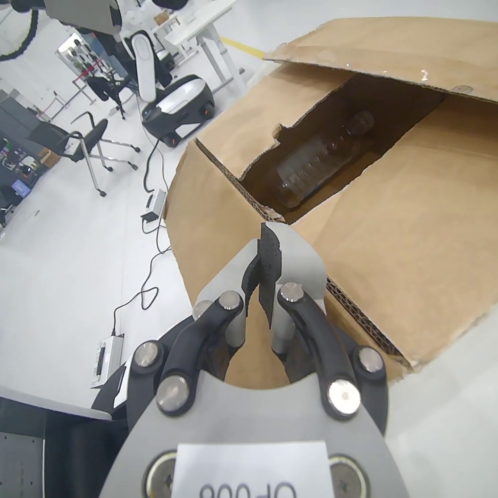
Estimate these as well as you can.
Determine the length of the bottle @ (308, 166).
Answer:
about 0.174 meters
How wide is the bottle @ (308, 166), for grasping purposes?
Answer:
about 0.064 meters
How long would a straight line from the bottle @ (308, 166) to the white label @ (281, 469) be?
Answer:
about 0.345 meters
